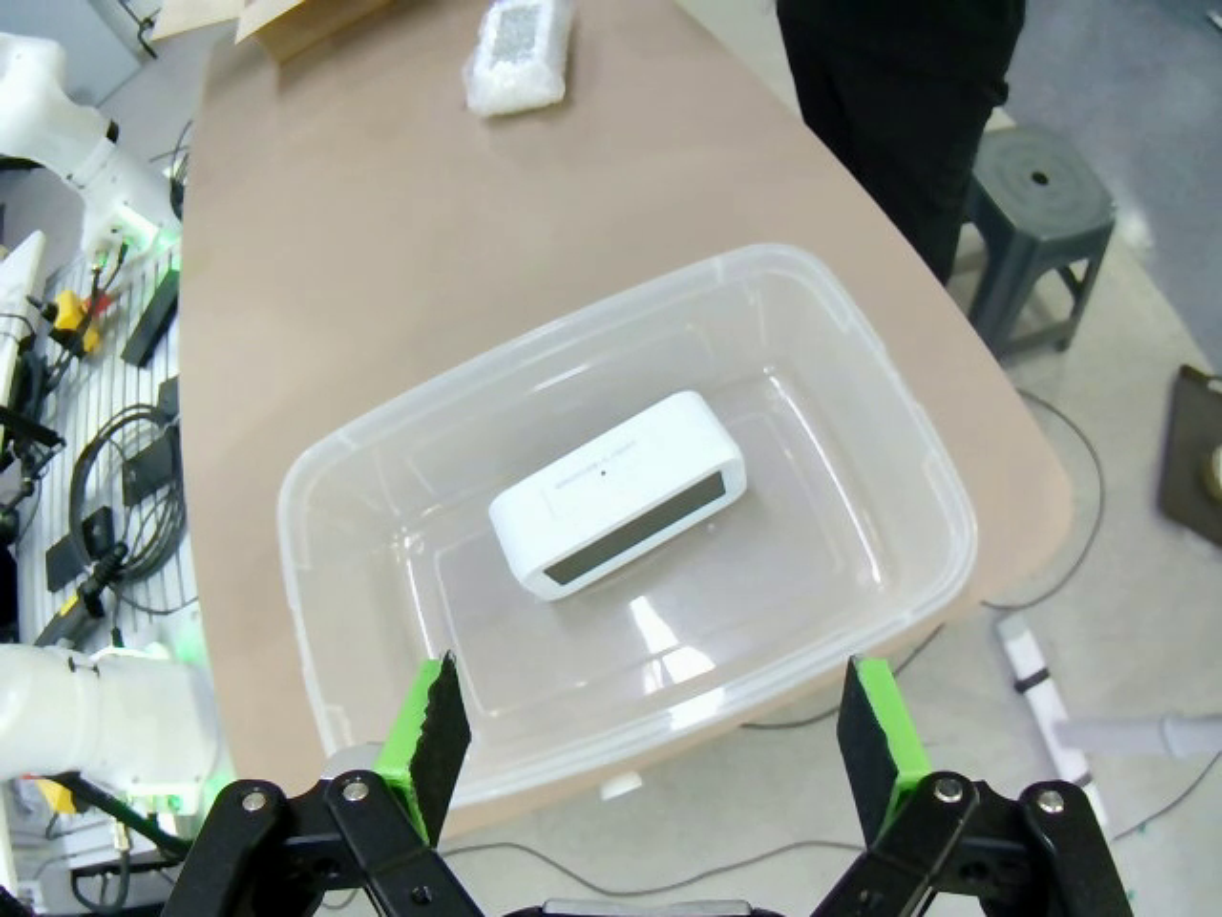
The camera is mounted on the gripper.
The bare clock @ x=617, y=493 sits 351 millimetres from the camera.
